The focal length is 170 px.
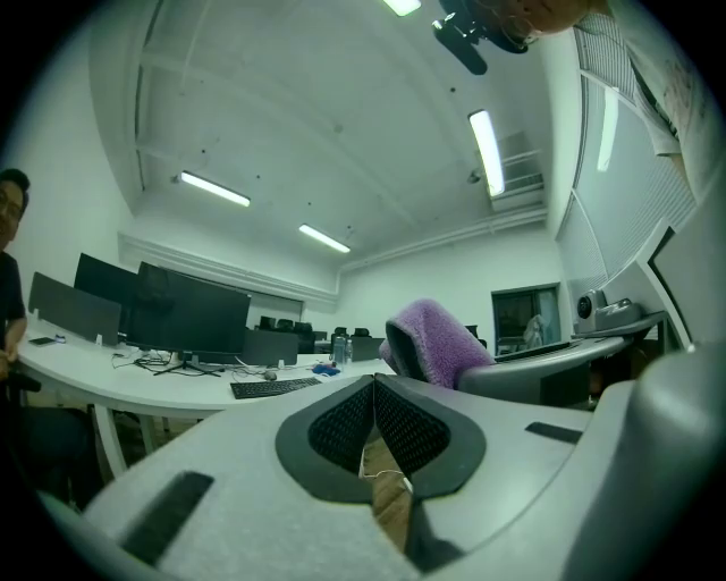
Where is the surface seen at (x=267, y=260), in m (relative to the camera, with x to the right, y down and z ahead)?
(-2.359, -0.689, 3.607)

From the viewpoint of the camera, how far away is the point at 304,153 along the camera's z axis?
2111 millimetres

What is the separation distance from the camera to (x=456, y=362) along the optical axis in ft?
0.33

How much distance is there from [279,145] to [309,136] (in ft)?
1.90

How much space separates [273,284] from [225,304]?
332.3 cm

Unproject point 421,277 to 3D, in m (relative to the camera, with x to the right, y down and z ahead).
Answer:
(1.096, -0.267, 3.511)

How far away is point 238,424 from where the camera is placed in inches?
1.68

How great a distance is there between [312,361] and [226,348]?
860 mm

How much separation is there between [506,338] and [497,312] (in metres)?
0.48

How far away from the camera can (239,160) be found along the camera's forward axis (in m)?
2.01

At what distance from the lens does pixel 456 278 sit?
10.048 feet

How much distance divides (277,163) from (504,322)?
4.64 meters

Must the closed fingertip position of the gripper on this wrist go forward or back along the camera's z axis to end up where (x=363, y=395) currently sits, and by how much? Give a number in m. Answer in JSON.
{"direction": "back", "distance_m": 0.018}

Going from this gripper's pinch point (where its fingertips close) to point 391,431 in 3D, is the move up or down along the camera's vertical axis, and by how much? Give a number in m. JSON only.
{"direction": "down", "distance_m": 0.027}

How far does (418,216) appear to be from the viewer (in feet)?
11.07

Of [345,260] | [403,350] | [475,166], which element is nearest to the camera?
[403,350]

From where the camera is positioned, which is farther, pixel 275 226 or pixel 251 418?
pixel 275 226

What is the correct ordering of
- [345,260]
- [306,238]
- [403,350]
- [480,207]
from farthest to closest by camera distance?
[345,260] > [306,238] > [480,207] > [403,350]

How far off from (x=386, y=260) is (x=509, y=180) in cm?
299.6

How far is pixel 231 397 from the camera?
0.48 m

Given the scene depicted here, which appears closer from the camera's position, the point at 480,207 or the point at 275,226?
the point at 480,207

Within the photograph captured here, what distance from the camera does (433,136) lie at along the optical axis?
5.938 ft

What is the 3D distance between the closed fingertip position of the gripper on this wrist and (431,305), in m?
0.06

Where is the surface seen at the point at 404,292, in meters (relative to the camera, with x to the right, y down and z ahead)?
(0.766, 0.045, 3.678)

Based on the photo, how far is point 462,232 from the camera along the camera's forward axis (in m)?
2.84

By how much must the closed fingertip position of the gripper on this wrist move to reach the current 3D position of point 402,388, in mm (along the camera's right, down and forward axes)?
(10, 1, -23)

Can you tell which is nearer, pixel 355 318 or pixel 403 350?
pixel 403 350
